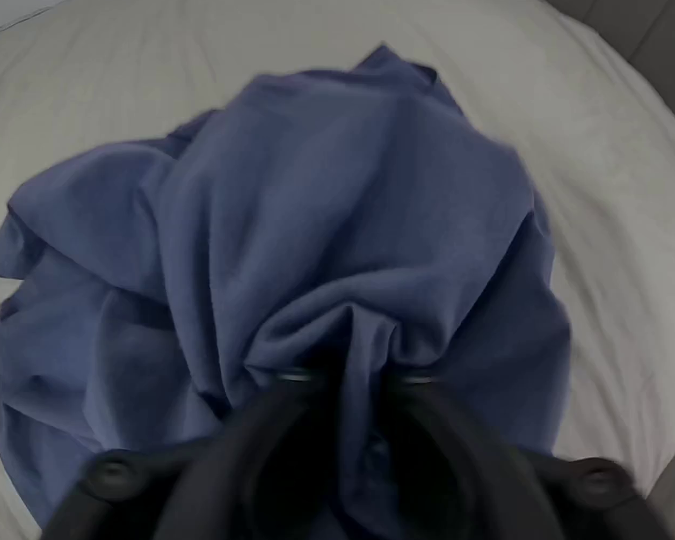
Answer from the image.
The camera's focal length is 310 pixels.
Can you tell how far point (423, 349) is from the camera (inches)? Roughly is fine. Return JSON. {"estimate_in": 4}
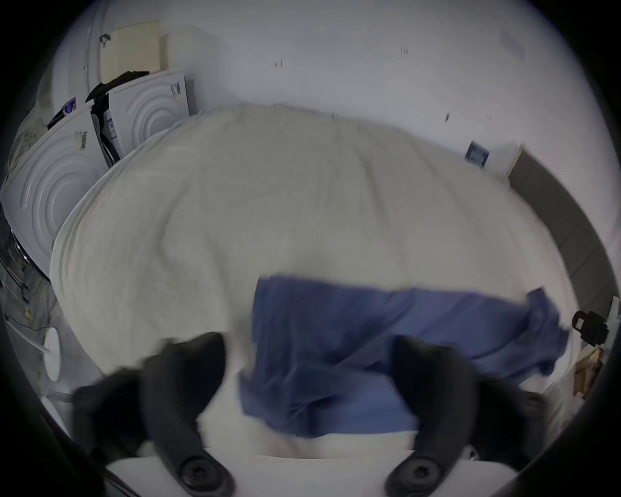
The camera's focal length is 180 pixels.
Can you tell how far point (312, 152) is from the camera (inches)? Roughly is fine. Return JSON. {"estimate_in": 16}
